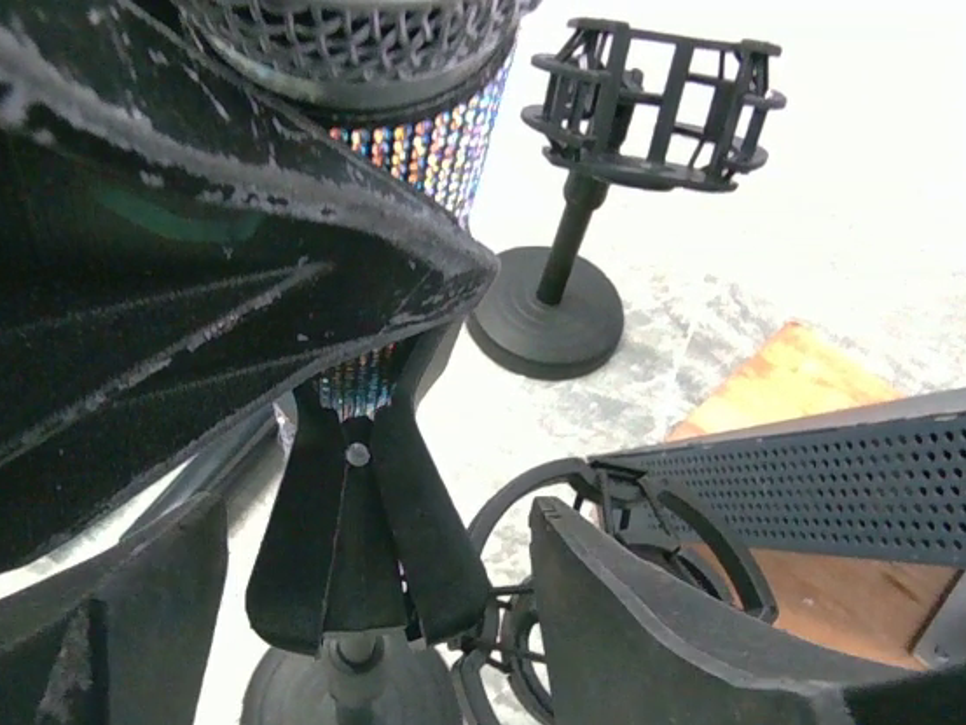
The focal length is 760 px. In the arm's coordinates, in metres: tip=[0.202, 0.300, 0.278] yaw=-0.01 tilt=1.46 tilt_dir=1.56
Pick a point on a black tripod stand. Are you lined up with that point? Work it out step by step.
Black tripod stand: at (545, 322)
Going straight down, the gripper lands at: (374, 510)
Offset right in the image ≈ 0.107 m
Offset up in the image ≈ 0.265 m
Image right, in the arm's axes = (cos(yaw), sin(yaw)) = (cos(-0.01), sin(-0.01)) = (1.000, -0.010)
Image up, in the arm's axes = (-sin(yaw), cos(yaw)) = (0.010, 1.000)
Move = offset right * image right + offset up * image up = 0.107 * (1.000, -0.010) + 0.265 * (0.010, 1.000) = (0.110, 0.264) m
New position = tip + move = (0.202, 0.300) + (0.110, 0.264) = (0.312, 0.564) m
Distance to move = sqrt(0.110^2 + 0.264^2) = 0.286 m
Lined up (within 0.02 m)? 0.286 >= 0.02, so no
